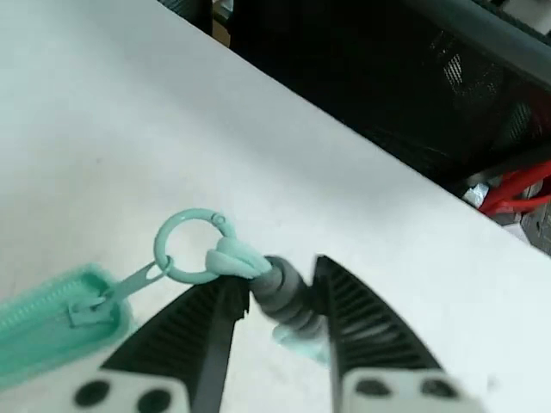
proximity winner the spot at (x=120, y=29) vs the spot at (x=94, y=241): The spot at (x=94, y=241).
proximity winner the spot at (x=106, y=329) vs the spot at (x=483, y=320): The spot at (x=106, y=329).
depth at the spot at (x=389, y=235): 403 mm.
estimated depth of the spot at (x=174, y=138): 380 mm.
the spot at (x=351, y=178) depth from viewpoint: 418 mm.
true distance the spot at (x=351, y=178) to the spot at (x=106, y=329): 271 mm.
